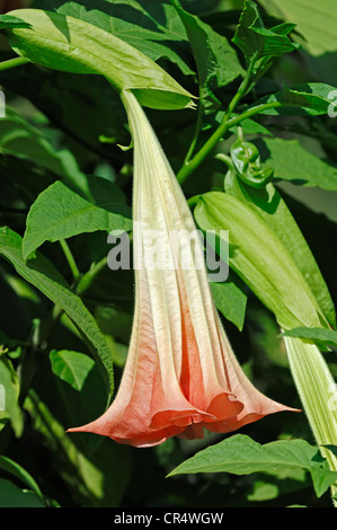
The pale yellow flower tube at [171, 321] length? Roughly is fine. About 8 inches.
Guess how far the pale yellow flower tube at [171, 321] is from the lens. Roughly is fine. 25 inches, roughly.
